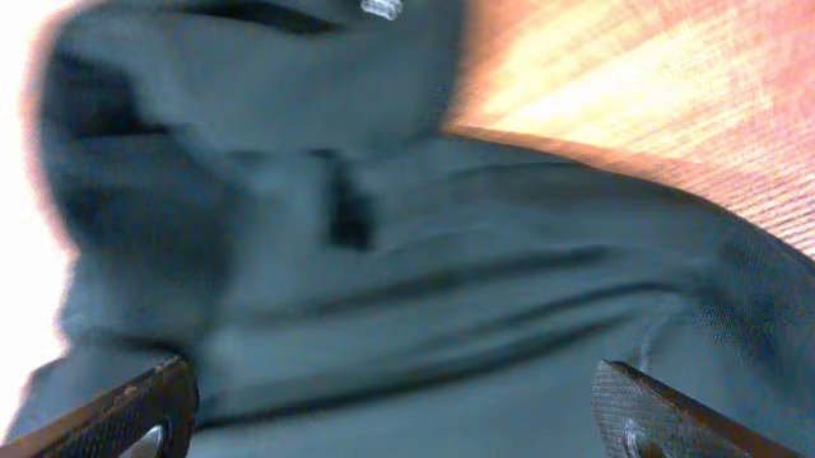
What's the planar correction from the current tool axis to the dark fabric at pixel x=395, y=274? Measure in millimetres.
4 mm to the left, 24 mm down
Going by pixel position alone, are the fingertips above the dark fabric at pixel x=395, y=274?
no
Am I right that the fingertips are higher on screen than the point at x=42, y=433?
yes
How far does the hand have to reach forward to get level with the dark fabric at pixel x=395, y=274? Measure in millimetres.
~87 mm
